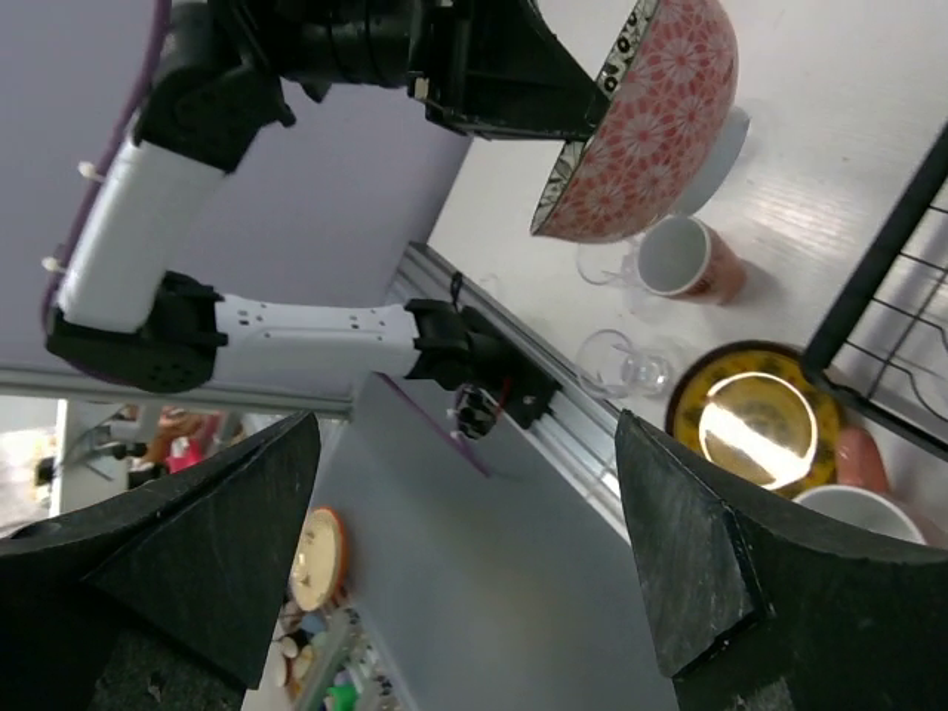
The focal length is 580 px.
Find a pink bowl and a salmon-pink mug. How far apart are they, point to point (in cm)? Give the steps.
Pink bowl: at (670, 70), depth: about 18.7 cm
Salmon-pink mug: at (686, 262), depth: about 47.3 cm
Offset across the image: about 10.5 cm
Depth offset = 47.3 - 18.7 = 28.6 cm
Distance = sqrt(offset across the image^2 + depth offset^2) = sqrt(10.5^2 + 28.6^2) = 30.5 cm
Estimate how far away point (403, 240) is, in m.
0.92
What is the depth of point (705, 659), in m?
0.09
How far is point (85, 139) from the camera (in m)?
0.62
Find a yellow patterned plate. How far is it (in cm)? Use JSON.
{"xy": [745, 408], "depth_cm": 49.6}
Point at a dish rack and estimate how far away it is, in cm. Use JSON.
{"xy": [877, 351], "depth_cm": 42.0}
